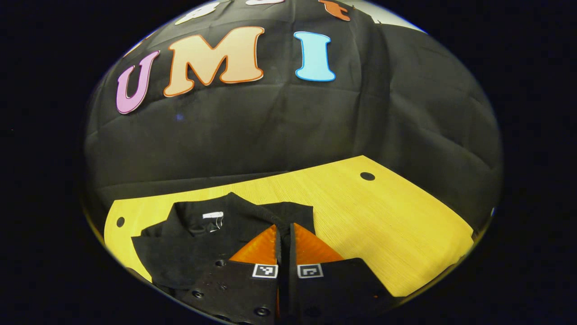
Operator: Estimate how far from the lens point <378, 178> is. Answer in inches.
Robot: About 15.4 inches.
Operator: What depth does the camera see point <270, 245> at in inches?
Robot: About 3.8 inches.
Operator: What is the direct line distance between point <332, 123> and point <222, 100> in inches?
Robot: About 15.5 inches.
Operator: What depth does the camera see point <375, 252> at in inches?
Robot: About 6.8 inches.
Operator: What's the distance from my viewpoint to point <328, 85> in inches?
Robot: About 16.6 inches.
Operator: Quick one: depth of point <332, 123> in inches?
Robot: About 19.3 inches.
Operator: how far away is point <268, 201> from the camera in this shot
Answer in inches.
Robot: About 12.8 inches.
